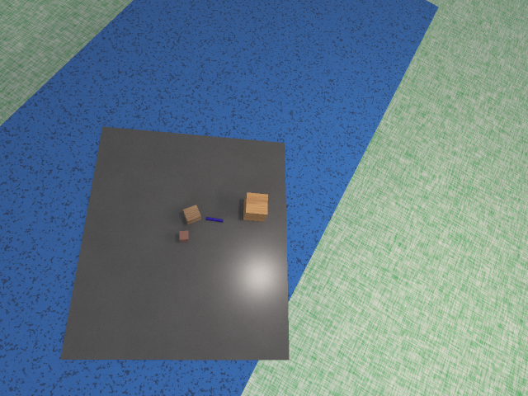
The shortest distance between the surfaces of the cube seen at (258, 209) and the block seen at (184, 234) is 13 cm.
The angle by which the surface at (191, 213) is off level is 0 degrees.
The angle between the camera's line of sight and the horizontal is 66 degrees.
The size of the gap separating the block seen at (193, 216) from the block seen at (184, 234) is 2 cm.
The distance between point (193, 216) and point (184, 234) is 5 cm.
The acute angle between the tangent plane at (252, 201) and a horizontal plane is 0 degrees.
